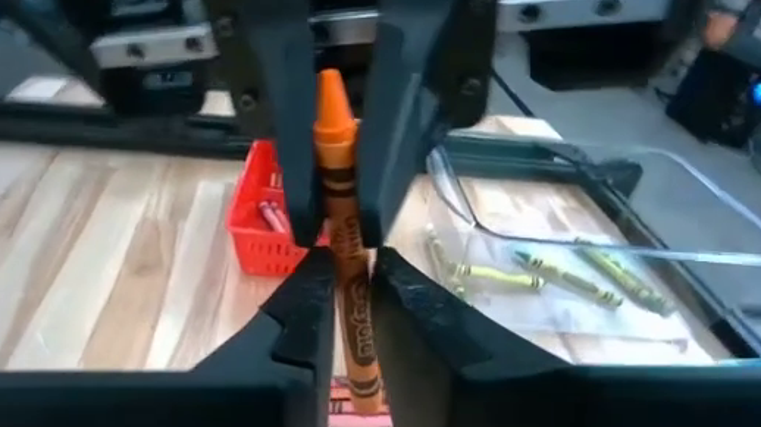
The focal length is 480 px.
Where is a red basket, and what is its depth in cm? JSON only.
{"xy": [268, 250], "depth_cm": 36.9}
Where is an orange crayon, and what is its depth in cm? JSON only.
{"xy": [337, 125], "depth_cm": 8.8}
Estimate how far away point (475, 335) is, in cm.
6.7
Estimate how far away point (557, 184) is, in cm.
57.7
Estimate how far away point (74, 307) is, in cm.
34.8
